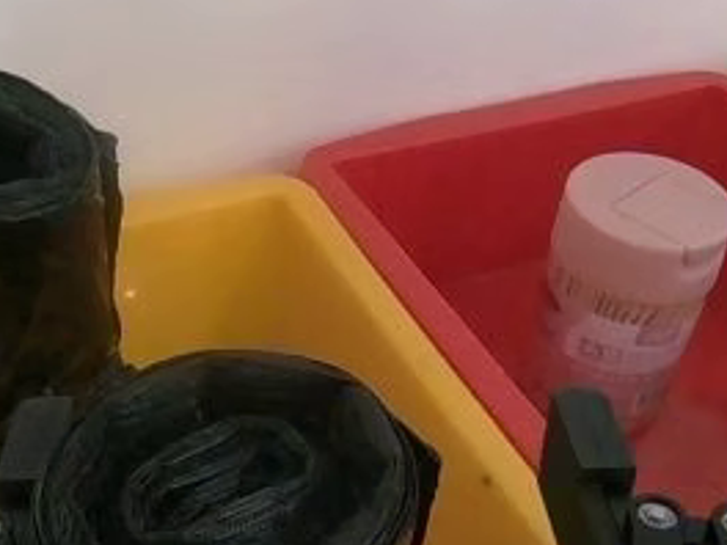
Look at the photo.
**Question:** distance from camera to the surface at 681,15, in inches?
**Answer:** 16.8in.

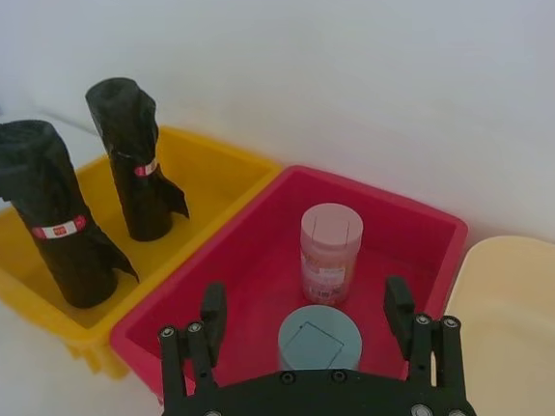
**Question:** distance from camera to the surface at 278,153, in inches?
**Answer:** 16.3in.

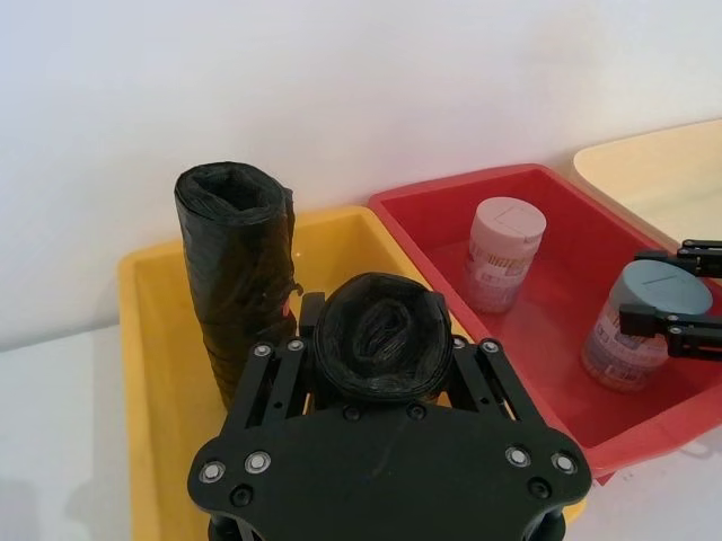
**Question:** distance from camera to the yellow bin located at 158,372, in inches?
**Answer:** 10.5in.

